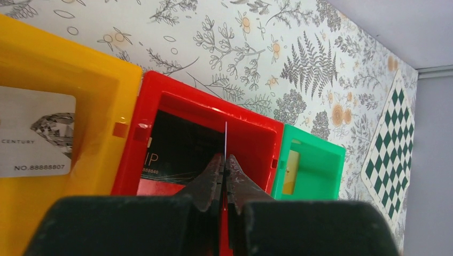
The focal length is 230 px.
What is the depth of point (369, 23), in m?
0.442
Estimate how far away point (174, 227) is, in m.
0.032
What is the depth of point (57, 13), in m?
0.157
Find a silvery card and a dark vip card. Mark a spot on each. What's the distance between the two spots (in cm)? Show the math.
Silvery card: pixel (37, 112), depth ~ 14.2 cm
Dark vip card: pixel (186, 143), depth ~ 19.8 cm
Difference across the image ~ 8.6 cm
Depth difference = 19.8 - 14.2 = 5.6 cm
Distance = sqrt(difference across the image**2 + depth difference**2) = sqrt(8.6**2 + 5.6**2) = 10.3 cm
